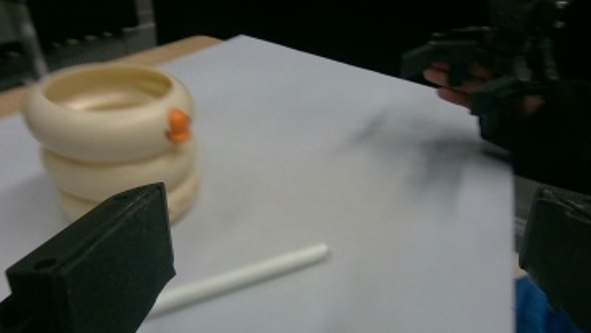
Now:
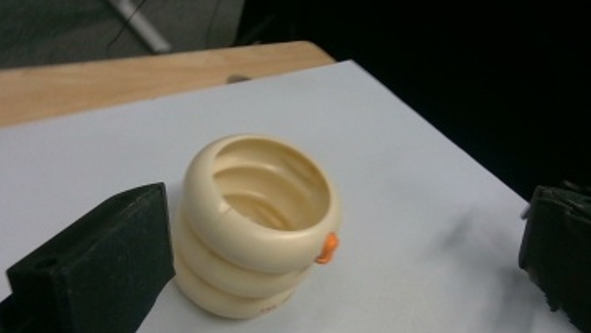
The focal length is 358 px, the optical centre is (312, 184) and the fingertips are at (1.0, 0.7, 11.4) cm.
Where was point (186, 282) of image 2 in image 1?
[66, 207]
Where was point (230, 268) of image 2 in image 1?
[91, 169]
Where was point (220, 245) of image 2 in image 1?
[77, 149]
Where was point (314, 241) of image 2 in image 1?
[158, 116]
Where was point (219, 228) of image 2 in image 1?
[71, 134]
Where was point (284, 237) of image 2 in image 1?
[130, 118]
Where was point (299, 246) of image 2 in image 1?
[142, 122]
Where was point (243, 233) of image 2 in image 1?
[94, 129]
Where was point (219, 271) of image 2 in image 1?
[82, 178]
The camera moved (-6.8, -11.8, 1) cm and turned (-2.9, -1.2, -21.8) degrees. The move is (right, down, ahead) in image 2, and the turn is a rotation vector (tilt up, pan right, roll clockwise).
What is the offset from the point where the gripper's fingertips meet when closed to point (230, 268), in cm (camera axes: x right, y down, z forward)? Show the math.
Match in image 1: (91, 169)
Lens distortion: small
Without the rotation = (91, 169) rotated by (2.9, 1.2, 21.8) degrees = (124, 72)
Disparity in y = 72 − 268 = -196 px
Pixels from centre = 72 − 184 = -112 px
Depth = (focal length × move down − pixels from centre × move ahead) ÷ disparity = (358 × (-11.8) − (-112) × 1) ÷ (-196) = (-4224.4 − (-112)) ÷ (-196) = -4112.4 ÷ (-196) = 21.0 cm
Right of the camera = (x − centre x) × depth ÷ focal length = (230 − 312) × 21.0 ÷ 358 = -4.8 cm
Down from the camera = (y − centre y) × depth ÷ focal length = (268 − 184) × 21.0 ÷ 358 = 4.9 cm
From the fingertips = (right, down, depth) − fingertips = (-4.8, 4.9, 21.0) − (1.0, 0.7, 11.4) = (-5.8, 4.2, 9.6) cm
Would the fingertips close on that exact spot? no
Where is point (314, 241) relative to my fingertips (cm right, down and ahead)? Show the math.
Match in image 1: (158, 116)
Lens distortion: small
Without the rotation = (158, 116) rotated by (2.9, 1.2, 21.8) degrees = (204, 46)
Disparity in y = 46 − 241 = -195 px
Pixels from centre = 46 − 184 = -138 px
Depth = (focal length × move down − pixels from centre × move ahead) ÷ disparity = (358 × (-11.8) − (-138) × 1) ÷ (-195) = (-4224.4 − (-138)) ÷ (-195) = -4086.4 ÷ (-195) = 21.0 cm
Right of the camera = (x − centre x) × depth ÷ focal length = (314 − 312) × 21.0 ÷ 358 = 0.1 cm
Down from the camera = (y − centre y) × depth ÷ focal length = (241 − 184) × 21.0 ÷ 358 = 3.3 cm
From the fingertips = (right, down, depth) − fingertips = (0.1, 3.3, 21.0) − (1.0, 0.7, 11.4) = (-0.9, 2.6, 9.6) cm
Would the fingertips close on that exact spot? no
